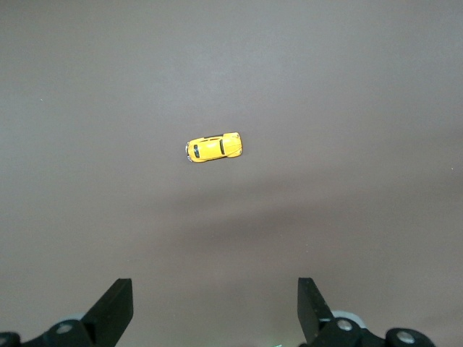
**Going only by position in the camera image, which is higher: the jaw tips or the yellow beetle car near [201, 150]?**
The yellow beetle car near [201, 150].

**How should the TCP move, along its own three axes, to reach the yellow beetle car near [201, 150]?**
0.052 m left, then 0.080 m up, then 0.380 m forward.

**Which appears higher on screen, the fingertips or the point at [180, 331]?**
The fingertips.

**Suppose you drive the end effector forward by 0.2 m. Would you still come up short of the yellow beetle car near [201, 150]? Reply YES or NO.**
YES.

